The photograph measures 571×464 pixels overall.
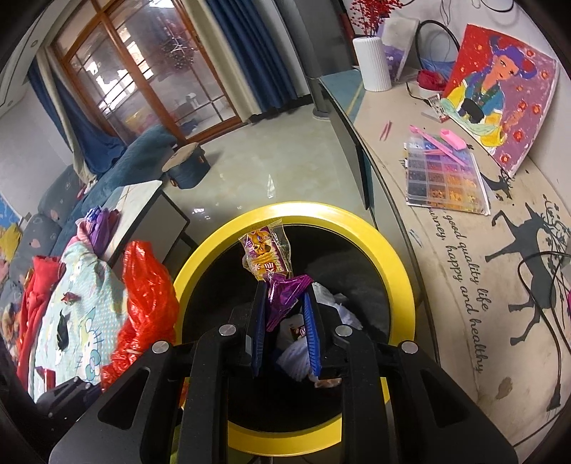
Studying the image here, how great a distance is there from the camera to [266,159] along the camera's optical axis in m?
1.357

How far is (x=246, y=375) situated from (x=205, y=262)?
0.223 meters

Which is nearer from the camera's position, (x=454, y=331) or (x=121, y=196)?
(x=454, y=331)

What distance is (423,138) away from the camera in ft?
1.065

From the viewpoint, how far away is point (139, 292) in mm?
131

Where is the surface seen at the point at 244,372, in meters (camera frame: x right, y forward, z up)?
(-0.014, 0.065, -0.048)

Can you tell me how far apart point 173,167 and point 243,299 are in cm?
137.5

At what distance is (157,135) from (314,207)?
7.277 feet

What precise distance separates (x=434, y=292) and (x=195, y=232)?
1.181m

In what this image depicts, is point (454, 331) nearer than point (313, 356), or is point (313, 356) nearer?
point (313, 356)

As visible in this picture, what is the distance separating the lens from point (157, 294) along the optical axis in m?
0.135

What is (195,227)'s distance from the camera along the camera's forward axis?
47.28 inches

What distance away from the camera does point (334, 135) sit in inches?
49.90

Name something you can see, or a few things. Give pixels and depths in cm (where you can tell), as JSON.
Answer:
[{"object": "low table", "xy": [445, 268], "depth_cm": 21.7}, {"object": "white vase", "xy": [371, 64], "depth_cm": 49.3}, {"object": "bead box", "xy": [445, 178], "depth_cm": 26.3}, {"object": "red bag", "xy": [146, 285], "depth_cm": 13.4}, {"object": "painting", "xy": [500, 89]}, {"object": "bin", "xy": [385, 250], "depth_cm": 18.0}]

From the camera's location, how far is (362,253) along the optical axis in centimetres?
21.1

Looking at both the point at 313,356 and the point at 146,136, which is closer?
the point at 313,356

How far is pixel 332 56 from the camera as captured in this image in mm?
1077

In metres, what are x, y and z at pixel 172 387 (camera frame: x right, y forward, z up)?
(-0.038, 0.055, -0.053)
